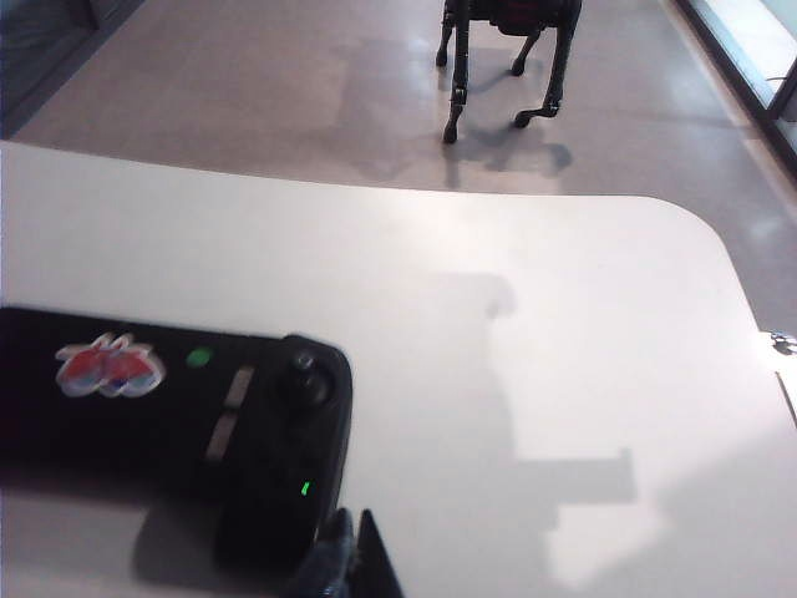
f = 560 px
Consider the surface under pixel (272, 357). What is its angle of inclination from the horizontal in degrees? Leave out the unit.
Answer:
31
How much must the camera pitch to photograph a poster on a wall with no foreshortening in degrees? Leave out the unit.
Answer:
48
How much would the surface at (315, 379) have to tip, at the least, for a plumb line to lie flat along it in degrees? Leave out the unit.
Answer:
78
